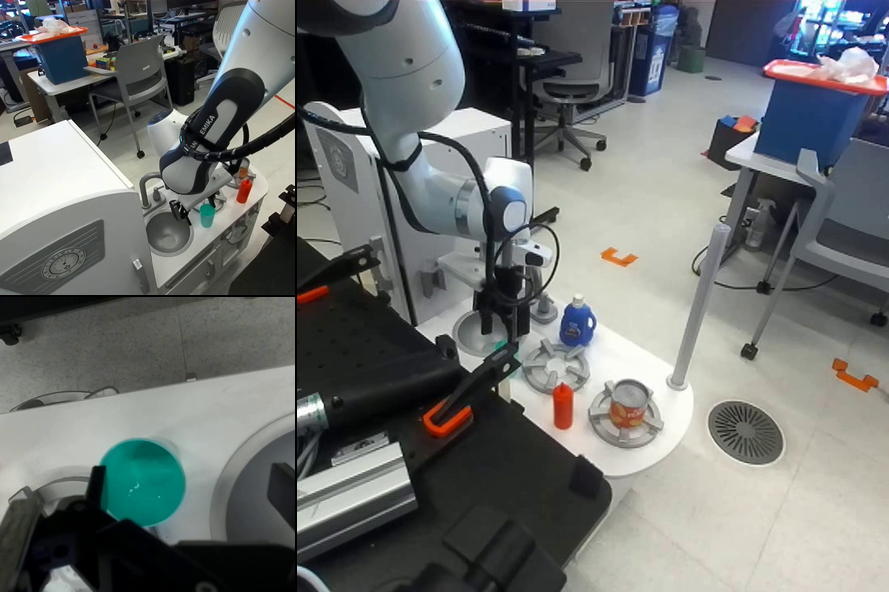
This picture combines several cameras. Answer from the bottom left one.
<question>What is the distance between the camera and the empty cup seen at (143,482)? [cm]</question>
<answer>About 23 centimeters from the camera.</answer>
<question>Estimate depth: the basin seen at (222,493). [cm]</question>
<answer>Its depth is about 22 centimeters.</answer>
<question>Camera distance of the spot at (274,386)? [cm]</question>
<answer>21 centimeters.</answer>
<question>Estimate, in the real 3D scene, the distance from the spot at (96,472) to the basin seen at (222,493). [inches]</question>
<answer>Approximately 4 inches.</answer>
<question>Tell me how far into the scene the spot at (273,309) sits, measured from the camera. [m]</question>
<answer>About 0.64 meters from the camera.</answer>
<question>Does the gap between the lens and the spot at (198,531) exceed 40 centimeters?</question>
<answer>no</answer>
